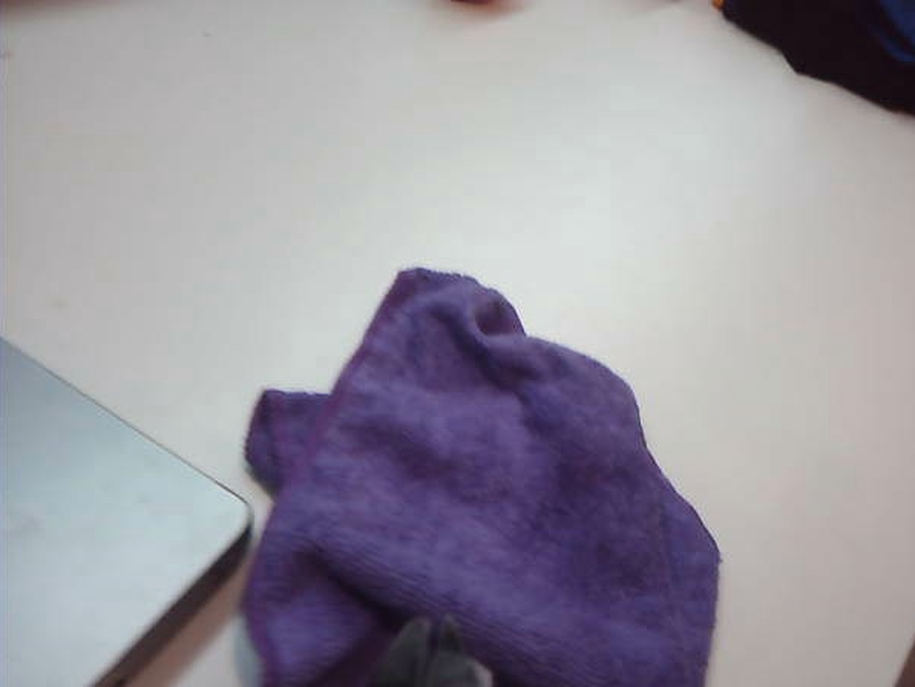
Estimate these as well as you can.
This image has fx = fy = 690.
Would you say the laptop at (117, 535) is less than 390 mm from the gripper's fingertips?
yes
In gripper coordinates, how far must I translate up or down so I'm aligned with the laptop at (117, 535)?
down 71 mm
